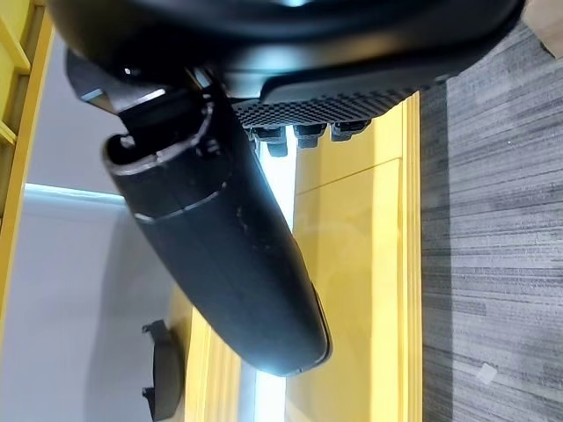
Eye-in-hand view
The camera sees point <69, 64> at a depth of 5.1 cm.
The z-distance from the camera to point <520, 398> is 47.2 cm.
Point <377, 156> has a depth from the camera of 61.3 cm.
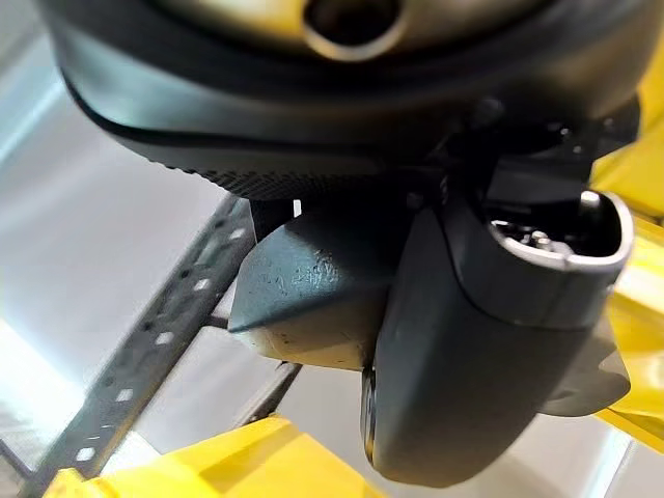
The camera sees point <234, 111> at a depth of 4.8 cm.
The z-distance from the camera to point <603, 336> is 7.9 cm.
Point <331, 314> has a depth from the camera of 8.5 cm.
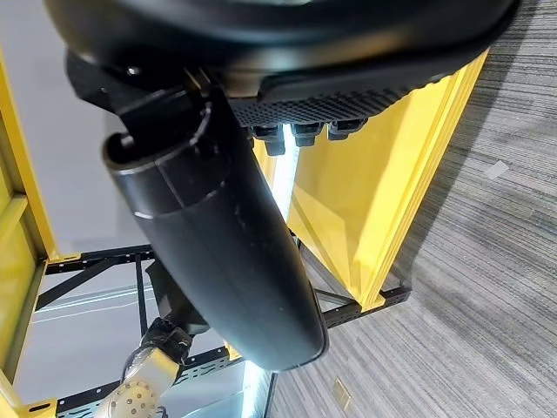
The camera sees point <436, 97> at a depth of 48.3 cm.
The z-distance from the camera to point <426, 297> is 73.6 cm.
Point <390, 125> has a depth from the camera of 56.8 cm.
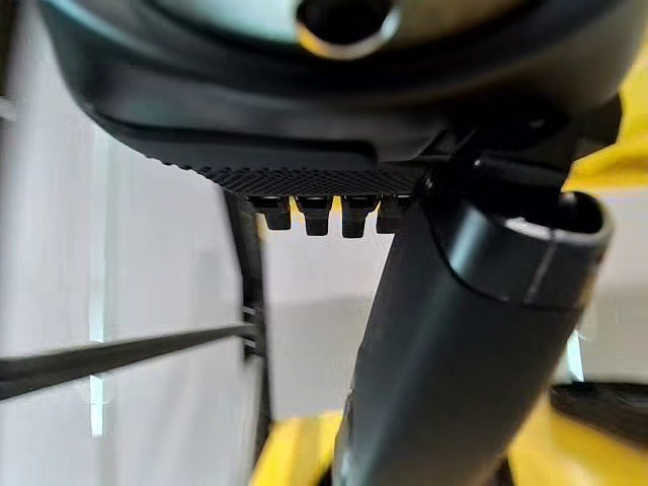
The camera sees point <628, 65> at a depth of 4.8 cm.
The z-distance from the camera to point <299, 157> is 6.3 cm.
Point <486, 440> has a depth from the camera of 6.8 cm.
